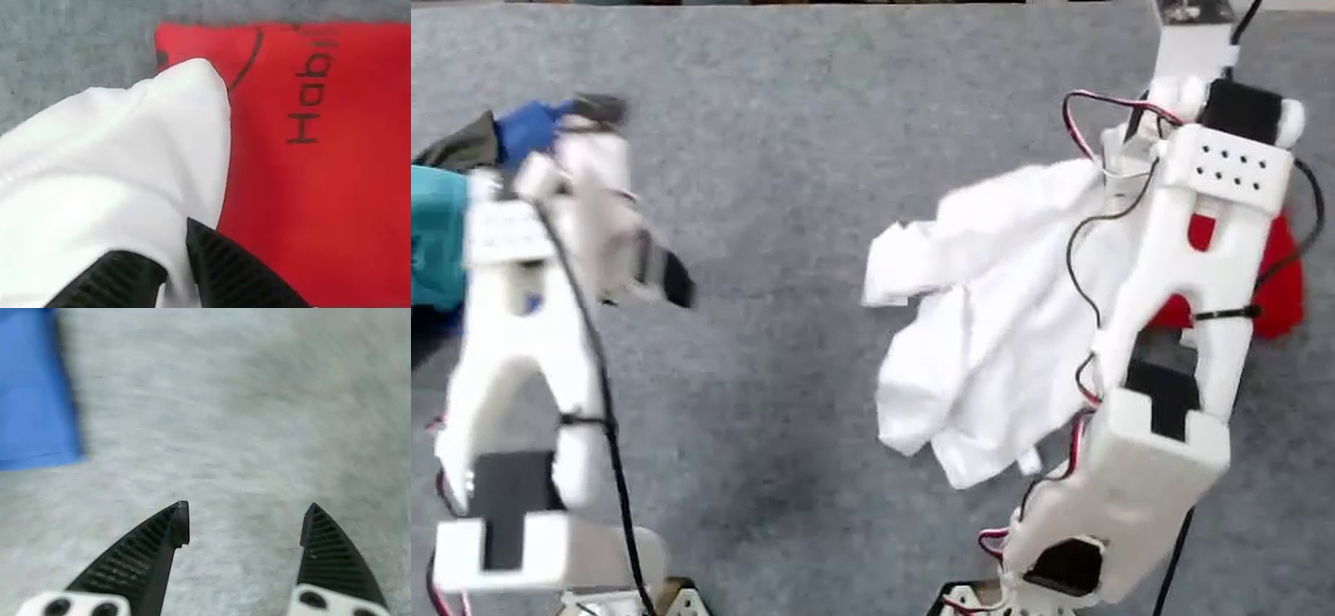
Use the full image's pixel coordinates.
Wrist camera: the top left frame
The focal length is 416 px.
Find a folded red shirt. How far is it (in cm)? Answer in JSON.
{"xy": [354, 163], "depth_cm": 22.2}
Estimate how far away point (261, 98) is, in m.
0.22
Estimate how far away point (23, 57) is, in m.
0.22
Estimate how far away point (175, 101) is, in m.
0.17
